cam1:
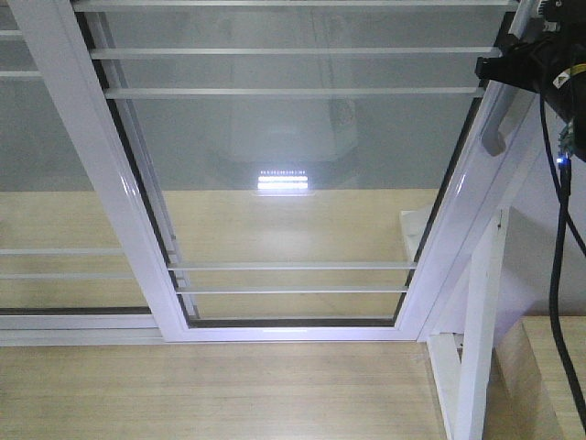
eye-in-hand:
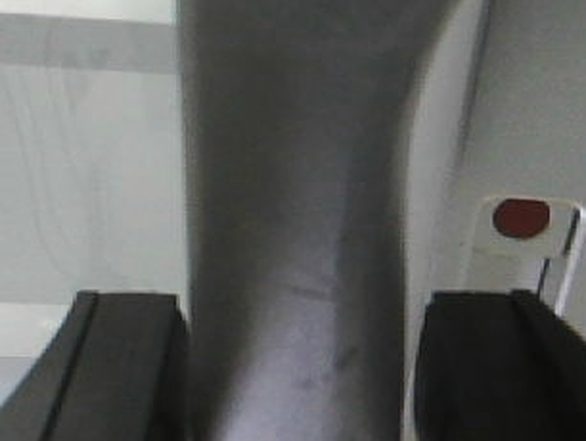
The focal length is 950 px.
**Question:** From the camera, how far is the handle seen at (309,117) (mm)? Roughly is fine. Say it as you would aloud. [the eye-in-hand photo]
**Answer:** seventy-seven millimetres

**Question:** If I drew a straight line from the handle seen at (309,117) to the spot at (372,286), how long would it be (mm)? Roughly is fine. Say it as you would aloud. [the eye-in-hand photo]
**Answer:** twenty-two millimetres

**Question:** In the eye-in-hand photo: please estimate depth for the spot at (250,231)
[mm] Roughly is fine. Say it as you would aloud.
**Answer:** eighty-six millimetres

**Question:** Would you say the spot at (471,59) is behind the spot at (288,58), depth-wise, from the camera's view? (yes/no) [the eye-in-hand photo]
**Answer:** yes

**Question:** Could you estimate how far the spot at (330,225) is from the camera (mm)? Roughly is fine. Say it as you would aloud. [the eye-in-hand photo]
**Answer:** eighty-five millimetres

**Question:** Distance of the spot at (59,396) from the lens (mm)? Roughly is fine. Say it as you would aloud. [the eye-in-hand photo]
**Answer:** ninety-four millimetres

